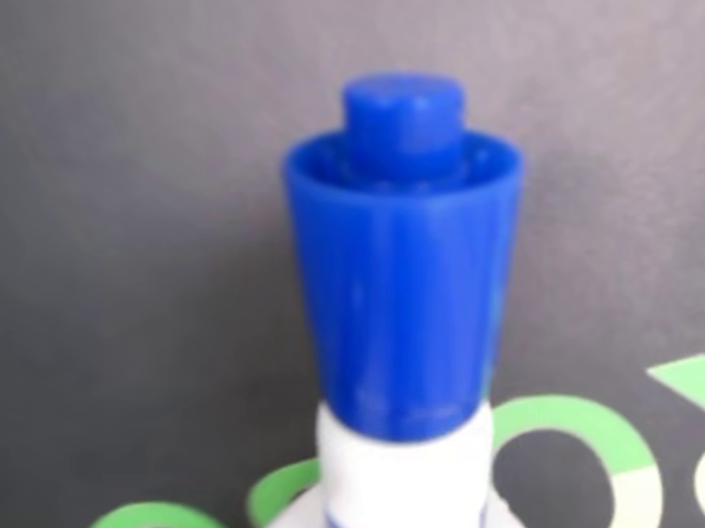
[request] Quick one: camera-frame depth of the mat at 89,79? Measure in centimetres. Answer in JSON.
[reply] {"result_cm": 9.5}
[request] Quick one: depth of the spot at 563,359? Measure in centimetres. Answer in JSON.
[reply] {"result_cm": 9.6}
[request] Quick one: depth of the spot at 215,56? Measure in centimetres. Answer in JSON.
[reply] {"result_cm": 9.0}
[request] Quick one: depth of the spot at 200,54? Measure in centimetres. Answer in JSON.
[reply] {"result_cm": 9.0}
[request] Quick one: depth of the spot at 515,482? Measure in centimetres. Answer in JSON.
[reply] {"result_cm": 10.6}
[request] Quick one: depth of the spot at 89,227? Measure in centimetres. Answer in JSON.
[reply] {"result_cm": 10.5}
